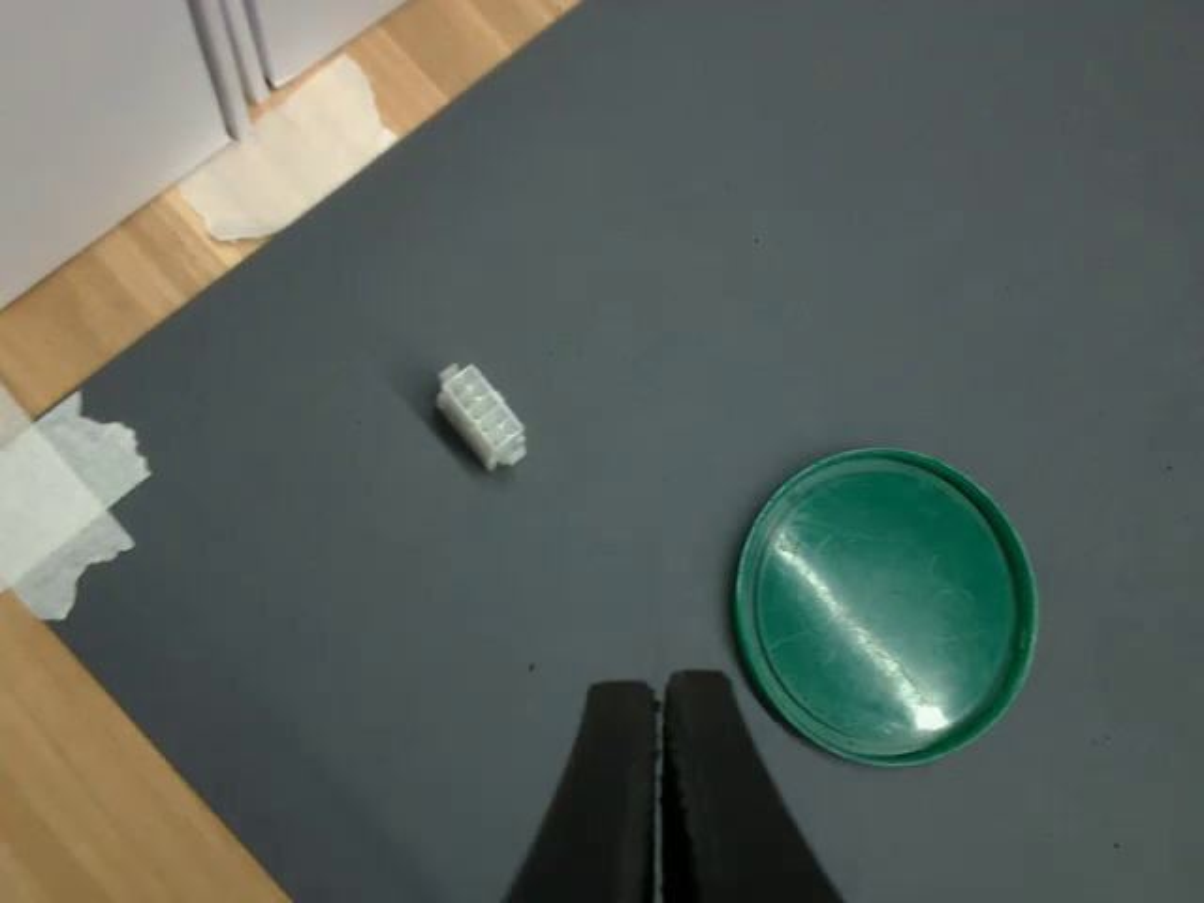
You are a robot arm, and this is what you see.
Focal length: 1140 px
Question: Compute the norm of the vector from the white terminal located at x=484, y=416 to the green lid located at x=885, y=599. (Unit: centimeters) No need to be exact.
Answer: ~12 centimetres.

Question: Quick question, how long is the white terminal, in centimeters? No need to be exact.
Answer: ~3 centimetres.

